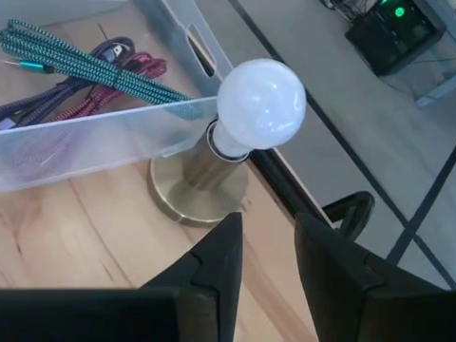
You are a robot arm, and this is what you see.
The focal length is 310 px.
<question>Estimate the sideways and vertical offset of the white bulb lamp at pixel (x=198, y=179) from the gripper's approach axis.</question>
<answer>Move the gripper 49 mm to the left and 45 mm down.</answer>
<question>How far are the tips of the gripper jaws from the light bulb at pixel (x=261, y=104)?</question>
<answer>I'd put it at 99 mm.</answer>
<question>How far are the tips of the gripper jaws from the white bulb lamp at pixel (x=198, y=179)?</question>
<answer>I'd put it at 169 mm.</answer>
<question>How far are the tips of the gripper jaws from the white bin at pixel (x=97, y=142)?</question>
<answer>I'd put it at 154 mm.</answer>
